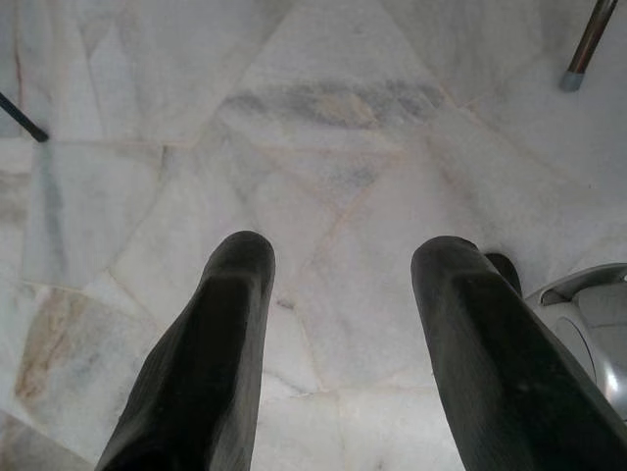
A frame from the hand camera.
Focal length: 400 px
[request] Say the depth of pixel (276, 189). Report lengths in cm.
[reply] 68.8
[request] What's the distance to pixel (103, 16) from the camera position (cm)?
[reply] 82.9
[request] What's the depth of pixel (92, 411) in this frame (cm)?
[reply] 80.1
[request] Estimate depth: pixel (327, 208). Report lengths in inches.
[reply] 26.0
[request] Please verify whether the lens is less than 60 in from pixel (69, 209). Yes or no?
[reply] Yes.
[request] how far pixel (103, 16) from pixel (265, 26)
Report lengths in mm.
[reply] 386
